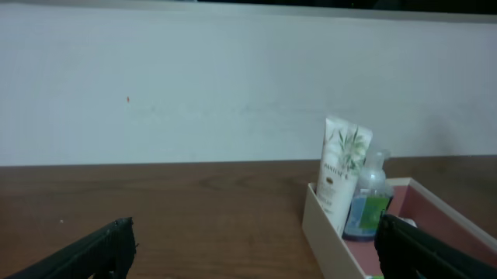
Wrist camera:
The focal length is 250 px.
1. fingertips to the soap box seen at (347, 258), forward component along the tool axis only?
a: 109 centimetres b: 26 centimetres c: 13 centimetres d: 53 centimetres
c
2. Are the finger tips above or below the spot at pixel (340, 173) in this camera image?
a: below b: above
a
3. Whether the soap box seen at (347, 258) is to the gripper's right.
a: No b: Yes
b
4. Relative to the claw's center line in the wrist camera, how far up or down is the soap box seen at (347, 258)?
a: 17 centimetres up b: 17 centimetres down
b
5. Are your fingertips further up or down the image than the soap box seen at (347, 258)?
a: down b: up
b
